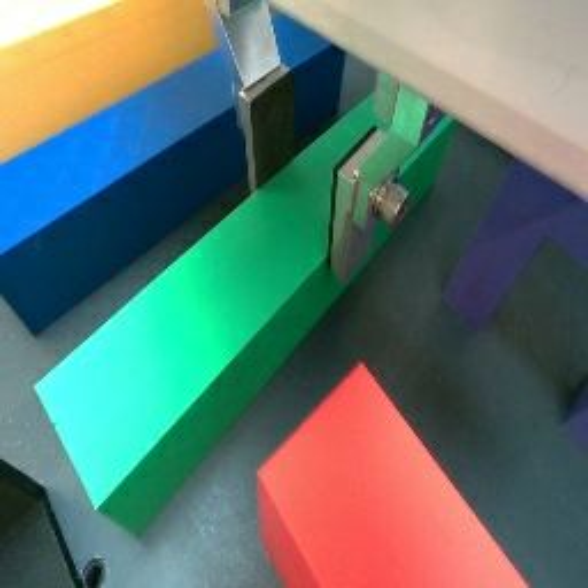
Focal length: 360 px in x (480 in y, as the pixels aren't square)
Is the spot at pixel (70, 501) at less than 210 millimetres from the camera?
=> yes
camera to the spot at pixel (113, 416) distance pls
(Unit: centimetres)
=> 11.6 centimetres
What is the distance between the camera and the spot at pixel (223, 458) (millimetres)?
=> 137 millimetres
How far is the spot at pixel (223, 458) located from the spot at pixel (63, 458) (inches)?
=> 2.4 inches
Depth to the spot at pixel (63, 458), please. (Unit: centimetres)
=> 13.3 centimetres
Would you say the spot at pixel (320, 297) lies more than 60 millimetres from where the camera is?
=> yes
